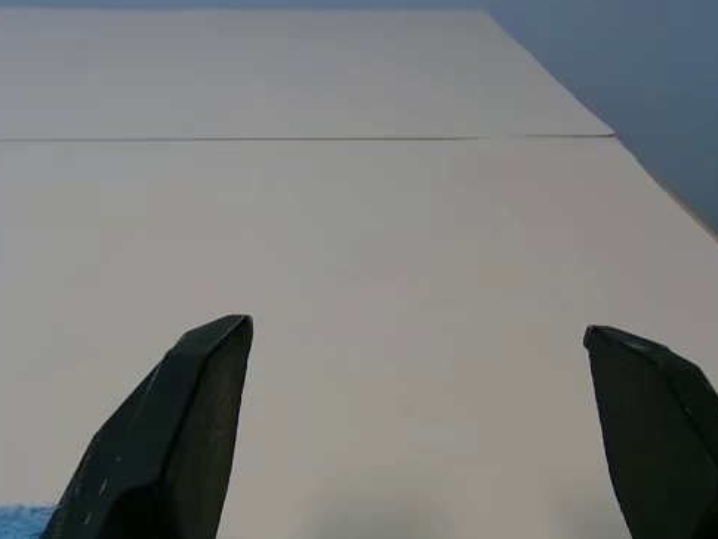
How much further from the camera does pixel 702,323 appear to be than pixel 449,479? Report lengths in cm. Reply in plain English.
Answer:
About 5.7 centimetres further away.
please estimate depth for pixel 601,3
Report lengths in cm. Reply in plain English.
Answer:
That's 90.2 centimetres.
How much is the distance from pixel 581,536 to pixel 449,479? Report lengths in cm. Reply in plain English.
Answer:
Around 4.3 centimetres, point to point.
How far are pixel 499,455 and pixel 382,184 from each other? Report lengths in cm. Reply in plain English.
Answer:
22.1 centimetres or so.
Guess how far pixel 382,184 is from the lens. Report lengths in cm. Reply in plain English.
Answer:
Approximately 37.8 centimetres.
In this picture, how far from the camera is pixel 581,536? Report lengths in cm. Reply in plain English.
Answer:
16.7 centimetres, roughly.
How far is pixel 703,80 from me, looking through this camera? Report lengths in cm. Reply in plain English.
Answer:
That's 99.9 centimetres.
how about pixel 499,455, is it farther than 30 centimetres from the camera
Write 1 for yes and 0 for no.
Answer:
0
